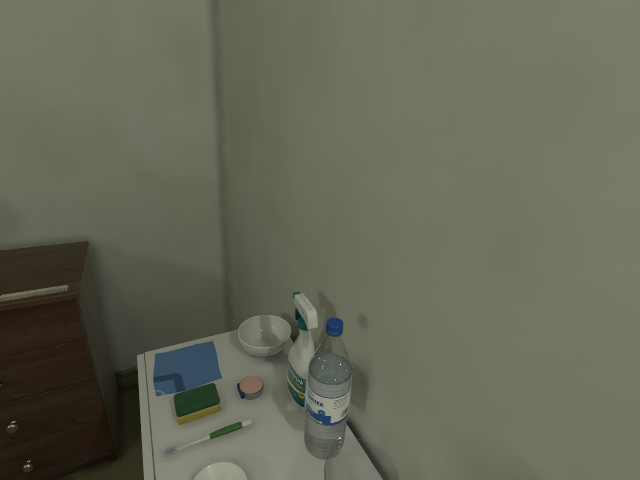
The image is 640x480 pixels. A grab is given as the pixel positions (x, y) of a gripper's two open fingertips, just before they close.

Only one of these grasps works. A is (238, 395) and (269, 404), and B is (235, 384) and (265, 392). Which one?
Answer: B

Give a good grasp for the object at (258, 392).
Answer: [[232, 391], [268, 387]]

